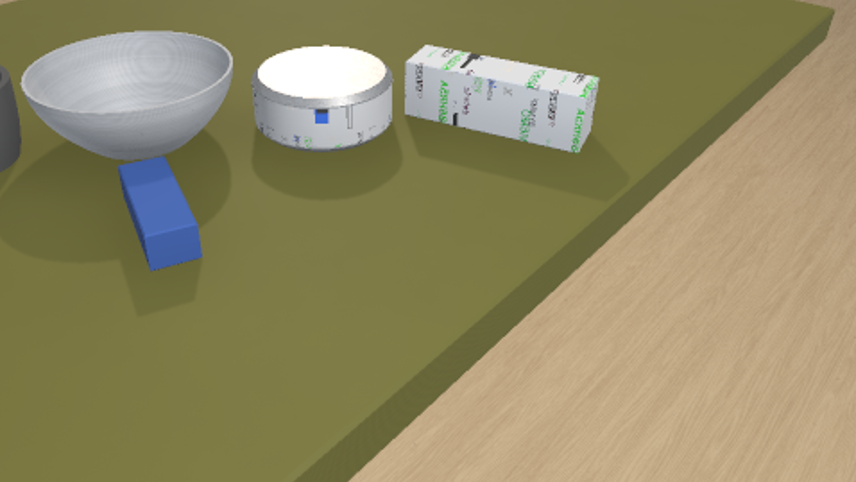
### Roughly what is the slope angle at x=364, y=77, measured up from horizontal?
0°

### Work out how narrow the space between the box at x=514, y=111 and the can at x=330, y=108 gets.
0.9 cm

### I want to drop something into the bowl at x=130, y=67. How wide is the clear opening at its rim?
11.3 cm

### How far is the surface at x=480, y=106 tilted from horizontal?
90°

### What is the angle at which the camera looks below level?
36°

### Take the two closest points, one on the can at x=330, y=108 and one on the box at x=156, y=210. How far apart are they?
6.8 cm

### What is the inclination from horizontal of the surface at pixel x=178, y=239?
89°

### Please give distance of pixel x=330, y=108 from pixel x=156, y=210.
11.7 cm

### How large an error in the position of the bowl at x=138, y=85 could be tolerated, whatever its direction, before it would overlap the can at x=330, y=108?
1.2 cm

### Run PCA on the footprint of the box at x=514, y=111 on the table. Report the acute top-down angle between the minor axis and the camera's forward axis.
23°

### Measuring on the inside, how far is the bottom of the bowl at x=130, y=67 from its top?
4.2 cm

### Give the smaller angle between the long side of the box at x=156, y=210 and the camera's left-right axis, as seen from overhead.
61°

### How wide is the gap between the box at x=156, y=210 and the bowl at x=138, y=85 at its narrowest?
1.5 cm

